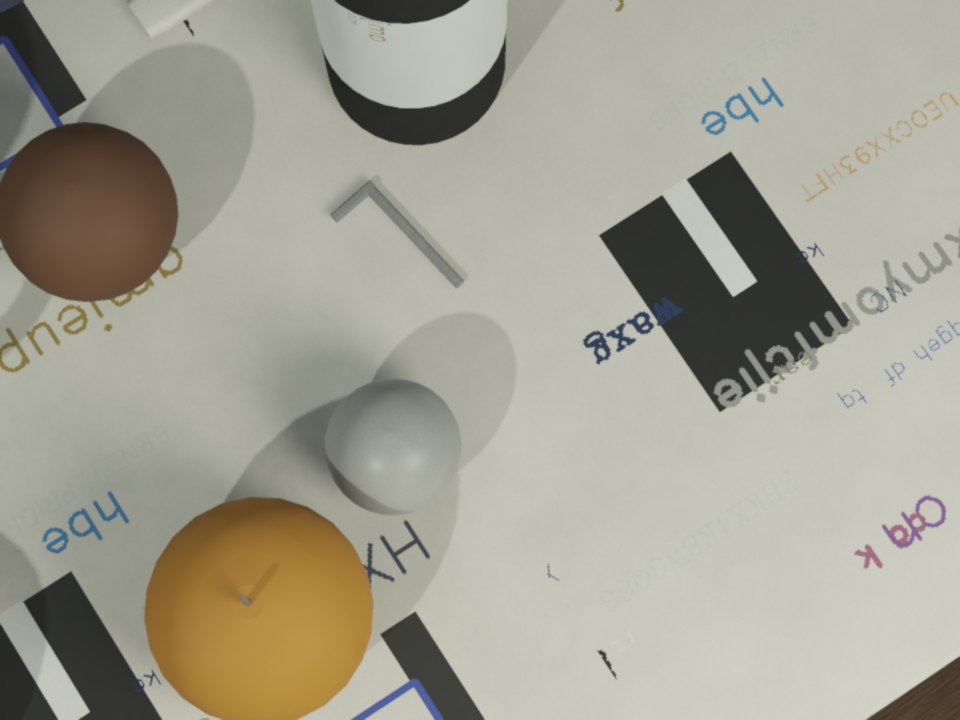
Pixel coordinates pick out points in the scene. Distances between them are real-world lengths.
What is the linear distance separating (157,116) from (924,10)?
0.259m

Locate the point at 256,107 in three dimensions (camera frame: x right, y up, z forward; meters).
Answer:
(-0.075, 0.084, 0.707)

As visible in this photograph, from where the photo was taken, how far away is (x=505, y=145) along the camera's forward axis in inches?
27.74

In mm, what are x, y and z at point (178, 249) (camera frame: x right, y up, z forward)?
(-99, 36, 698)

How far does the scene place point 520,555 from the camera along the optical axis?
67.8cm

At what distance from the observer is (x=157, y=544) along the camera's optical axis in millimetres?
679

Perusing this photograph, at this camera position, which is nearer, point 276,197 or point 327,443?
point 327,443

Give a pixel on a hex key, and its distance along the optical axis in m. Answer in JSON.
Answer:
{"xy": [402, 225], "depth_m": 0.696}

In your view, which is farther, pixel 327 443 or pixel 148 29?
pixel 148 29

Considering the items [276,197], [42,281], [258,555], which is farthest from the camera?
[276,197]

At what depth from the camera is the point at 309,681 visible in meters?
0.619

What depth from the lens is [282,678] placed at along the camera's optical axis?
2.018ft

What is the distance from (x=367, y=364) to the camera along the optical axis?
690 millimetres

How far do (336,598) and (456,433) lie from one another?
0.225 ft

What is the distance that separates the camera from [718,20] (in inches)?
28.06

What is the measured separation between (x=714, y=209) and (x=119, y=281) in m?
0.195

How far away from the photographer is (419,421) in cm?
64.5

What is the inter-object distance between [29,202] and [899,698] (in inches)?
34.55
